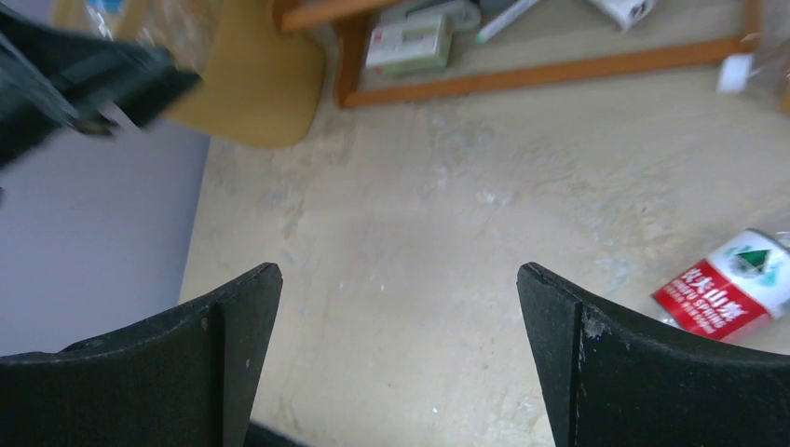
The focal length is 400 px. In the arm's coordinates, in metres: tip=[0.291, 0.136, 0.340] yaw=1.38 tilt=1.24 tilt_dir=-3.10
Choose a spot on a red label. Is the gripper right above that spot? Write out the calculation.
Red label: at (706, 303)
Spot straight below the gripper: (573, 315)
Offset right in the image ≈ 0.109 m
Offset up in the image ≈ 0.003 m
Image right, in the arm's axes = (cos(yaw), sin(yaw)) = (cos(1.38), sin(1.38)) = (0.190, 0.982)
Image up, in the arm's axes = (-sin(yaw), cos(yaw)) = (-0.982, 0.190)
Move = offset right × image right + offset up × image up = 0.109 × (0.190, 0.982) + 0.003 × (-0.982, 0.190) = (0.018, 0.108) m
New position = tip + move = (0.291, 0.136) + (0.018, 0.108) = (0.309, 0.244) m
Length of the move = √(0.018² + 0.108²) = 0.109 m
Lined up (within 0.02 m)? 0.109 ≥ 0.02, so no
